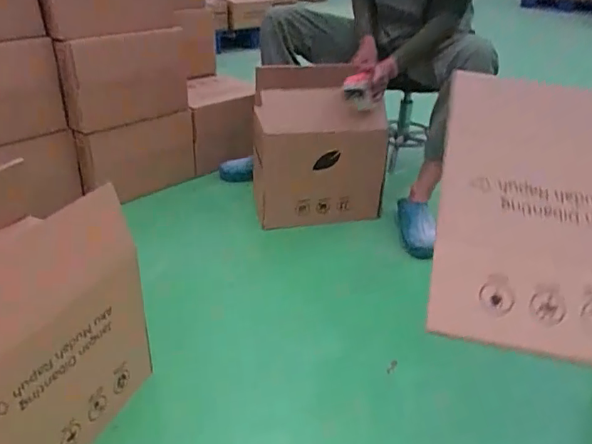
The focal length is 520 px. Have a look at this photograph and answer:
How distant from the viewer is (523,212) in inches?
28.45

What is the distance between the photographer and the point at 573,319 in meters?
0.661

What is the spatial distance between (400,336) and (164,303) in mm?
582

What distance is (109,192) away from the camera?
2.821 feet

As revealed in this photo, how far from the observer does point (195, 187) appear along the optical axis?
1756mm

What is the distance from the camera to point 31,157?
142.3 centimetres

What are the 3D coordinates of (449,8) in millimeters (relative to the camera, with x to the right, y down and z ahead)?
(437, -605, 1474)

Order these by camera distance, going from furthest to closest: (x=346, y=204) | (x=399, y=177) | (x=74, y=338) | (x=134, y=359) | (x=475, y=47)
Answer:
(x=399, y=177)
(x=346, y=204)
(x=475, y=47)
(x=134, y=359)
(x=74, y=338)

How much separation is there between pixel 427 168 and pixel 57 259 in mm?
1060

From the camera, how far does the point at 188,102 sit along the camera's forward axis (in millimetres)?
1851

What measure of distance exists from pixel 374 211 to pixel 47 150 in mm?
974

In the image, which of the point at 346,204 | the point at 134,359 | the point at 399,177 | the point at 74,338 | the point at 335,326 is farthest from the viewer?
the point at 399,177

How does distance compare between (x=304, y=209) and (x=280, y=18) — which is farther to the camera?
(x=280, y=18)

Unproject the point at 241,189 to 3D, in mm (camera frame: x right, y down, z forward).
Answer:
(-183, -108, 1771)

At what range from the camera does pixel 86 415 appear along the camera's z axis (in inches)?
34.73

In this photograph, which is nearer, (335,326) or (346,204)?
(335,326)

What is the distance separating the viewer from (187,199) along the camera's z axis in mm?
1699

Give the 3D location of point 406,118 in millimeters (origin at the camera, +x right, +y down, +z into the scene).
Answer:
(416, -390, 1966)

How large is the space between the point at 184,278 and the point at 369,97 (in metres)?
0.689

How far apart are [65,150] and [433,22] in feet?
3.668

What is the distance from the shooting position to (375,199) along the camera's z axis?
1632 millimetres

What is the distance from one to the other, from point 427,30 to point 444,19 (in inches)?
2.24
